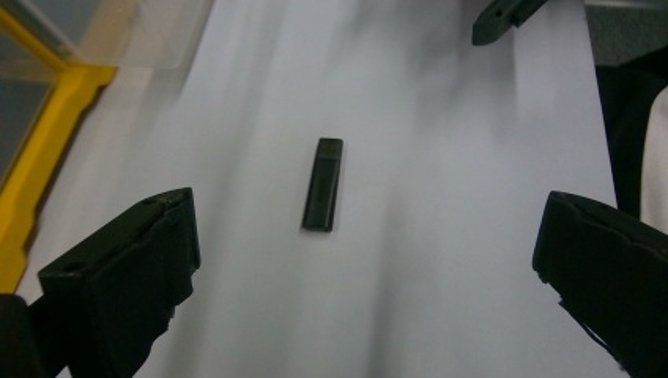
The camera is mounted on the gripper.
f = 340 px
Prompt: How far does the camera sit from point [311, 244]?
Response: approx. 8 inches

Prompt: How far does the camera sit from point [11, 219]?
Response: approx. 8 inches

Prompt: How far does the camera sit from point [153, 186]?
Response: approx. 9 inches

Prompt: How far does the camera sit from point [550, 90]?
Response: approx. 9 inches

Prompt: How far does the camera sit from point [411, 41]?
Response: approx. 10 inches

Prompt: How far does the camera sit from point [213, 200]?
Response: approx. 9 inches

